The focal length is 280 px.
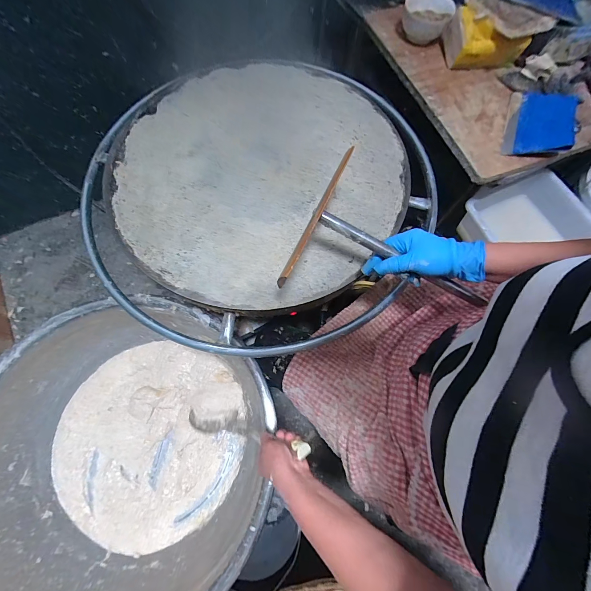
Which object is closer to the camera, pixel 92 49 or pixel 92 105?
pixel 92 49

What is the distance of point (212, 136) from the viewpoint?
573 mm

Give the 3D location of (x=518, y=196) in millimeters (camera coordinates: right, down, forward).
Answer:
(627, -277, 799)

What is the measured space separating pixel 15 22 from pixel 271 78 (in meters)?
0.64

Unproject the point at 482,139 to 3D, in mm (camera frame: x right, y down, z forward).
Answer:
(402, -335, 610)

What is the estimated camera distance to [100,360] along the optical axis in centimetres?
73.0

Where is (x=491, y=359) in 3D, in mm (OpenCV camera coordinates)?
(174, 57, 253)

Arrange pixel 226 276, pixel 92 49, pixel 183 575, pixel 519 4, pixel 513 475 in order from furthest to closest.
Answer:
pixel 92 49
pixel 519 4
pixel 183 575
pixel 226 276
pixel 513 475

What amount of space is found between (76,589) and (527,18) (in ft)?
4.74

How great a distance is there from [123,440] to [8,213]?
3.267 ft

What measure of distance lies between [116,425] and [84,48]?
0.99 metres

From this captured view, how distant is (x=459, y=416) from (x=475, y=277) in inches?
8.79

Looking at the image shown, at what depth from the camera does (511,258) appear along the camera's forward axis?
37.2 cm

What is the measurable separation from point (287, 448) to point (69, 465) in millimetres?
587

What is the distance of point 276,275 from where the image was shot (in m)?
0.48

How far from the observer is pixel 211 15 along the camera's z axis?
0.86m

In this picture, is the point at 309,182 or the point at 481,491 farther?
the point at 309,182

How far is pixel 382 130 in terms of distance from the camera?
590 millimetres

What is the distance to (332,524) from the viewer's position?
1.145ft

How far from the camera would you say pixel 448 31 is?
2.152ft

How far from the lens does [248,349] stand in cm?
48.2

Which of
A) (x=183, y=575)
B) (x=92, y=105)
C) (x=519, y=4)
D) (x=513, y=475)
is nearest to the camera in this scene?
(x=513, y=475)

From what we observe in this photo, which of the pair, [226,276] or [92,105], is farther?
[92,105]
